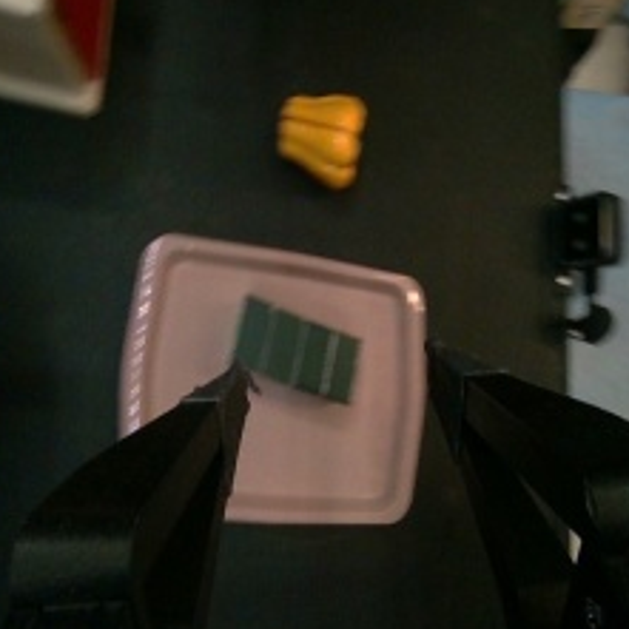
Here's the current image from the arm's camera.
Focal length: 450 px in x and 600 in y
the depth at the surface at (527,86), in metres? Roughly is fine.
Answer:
0.39
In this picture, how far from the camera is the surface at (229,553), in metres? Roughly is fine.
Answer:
0.34
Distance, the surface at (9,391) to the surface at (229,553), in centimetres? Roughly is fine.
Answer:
18
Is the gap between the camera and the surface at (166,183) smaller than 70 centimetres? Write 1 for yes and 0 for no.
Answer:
1
